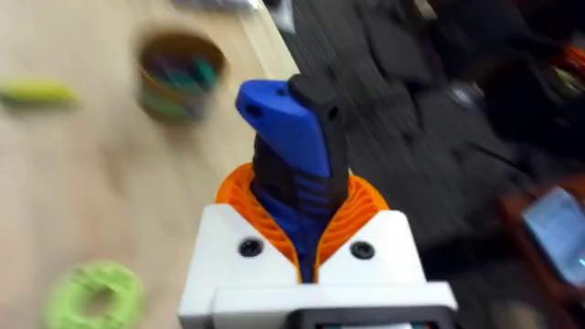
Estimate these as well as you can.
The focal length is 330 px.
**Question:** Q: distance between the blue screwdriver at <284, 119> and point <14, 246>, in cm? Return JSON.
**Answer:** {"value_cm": 41}

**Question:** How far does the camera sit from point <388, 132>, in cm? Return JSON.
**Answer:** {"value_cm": 213}

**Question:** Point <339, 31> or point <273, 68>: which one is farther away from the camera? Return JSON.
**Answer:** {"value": "point <339, 31>"}

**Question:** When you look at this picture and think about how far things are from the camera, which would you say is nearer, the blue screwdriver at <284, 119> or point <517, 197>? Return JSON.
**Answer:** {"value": "blue screwdriver at <284, 119>"}

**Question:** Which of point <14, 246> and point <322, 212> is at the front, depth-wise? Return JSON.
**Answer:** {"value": "point <322, 212>"}

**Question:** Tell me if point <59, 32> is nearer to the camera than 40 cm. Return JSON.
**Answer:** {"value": false}

